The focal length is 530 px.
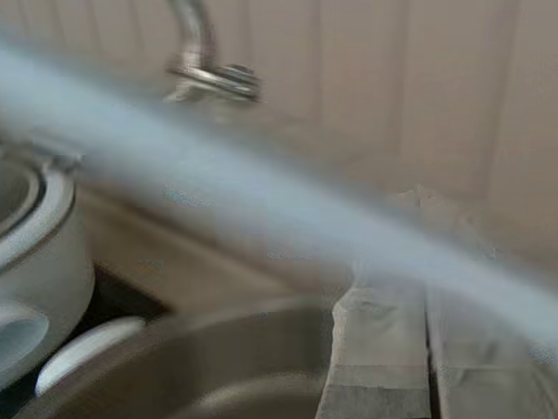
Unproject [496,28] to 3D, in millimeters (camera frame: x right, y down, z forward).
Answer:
(133, -112, 309)

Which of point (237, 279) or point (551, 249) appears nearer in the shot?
point (551, 249)

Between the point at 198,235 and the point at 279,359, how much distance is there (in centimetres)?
27.5

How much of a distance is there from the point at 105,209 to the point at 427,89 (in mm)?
499

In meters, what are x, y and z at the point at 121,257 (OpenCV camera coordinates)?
(-0.180, 0.057, 0.645)

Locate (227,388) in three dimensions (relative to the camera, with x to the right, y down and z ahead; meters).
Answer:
(-0.037, 0.131, 0.386)

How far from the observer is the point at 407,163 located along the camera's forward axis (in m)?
0.396

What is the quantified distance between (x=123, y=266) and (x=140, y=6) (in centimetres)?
27.6

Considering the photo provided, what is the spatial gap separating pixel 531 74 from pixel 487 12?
0.153 ft

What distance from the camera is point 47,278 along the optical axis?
1.590 feet

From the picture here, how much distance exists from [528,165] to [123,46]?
0.430 meters

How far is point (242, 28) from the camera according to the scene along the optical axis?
0.459m

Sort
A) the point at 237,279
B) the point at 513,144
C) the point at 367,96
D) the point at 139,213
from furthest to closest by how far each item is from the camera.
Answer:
1. the point at 139,213
2. the point at 237,279
3. the point at 367,96
4. the point at 513,144

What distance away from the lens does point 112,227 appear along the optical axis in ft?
2.290

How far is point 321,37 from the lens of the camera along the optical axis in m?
0.406

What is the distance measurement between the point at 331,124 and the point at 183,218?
0.277 metres

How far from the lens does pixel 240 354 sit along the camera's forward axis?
385mm

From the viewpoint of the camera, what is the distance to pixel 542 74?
11.78 inches

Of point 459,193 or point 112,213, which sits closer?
point 459,193

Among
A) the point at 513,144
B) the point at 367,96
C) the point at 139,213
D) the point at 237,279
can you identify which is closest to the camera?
the point at 513,144

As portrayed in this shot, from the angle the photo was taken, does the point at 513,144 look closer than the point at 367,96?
Yes

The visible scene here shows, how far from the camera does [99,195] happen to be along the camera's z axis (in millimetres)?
747

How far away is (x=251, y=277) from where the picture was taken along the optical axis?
57.6cm
